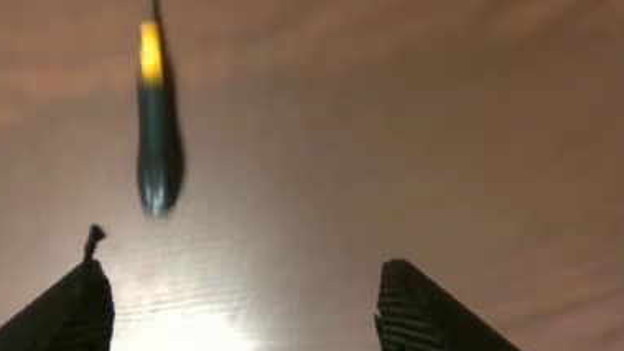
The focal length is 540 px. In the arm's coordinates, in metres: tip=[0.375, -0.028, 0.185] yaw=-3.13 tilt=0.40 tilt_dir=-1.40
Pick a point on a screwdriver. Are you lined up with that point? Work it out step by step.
Screwdriver: pixel (160, 162)
Where the gripper would land: (268, 159)
Gap right in the picture ≈ -0.056 m
Gap up in the picture ≈ 0.000 m
Picture right, in the arm's axes = (cos(yaw), sin(yaw)) = (cos(-3.13), sin(-3.13)) = (-1.000, -0.012)
Picture up, in the arm's axes = (-sin(yaw), cos(yaw)) = (0.012, -1.000)
Move = gap right * picture right + gap up * picture up = -0.056 * (-1.000, -0.012) + 0.000 * (0.012, -1.000) = (0.056, 0.001) m
New position = tip + move = (0.375, -0.028) + (0.056, 0.001) = (0.431, -0.027) m
Length of the move = sqrt(0.056^2 + 0.001^2) = 0.056 m
Lined up (within 0.02 m)? 0.056 >= 0.02, so no
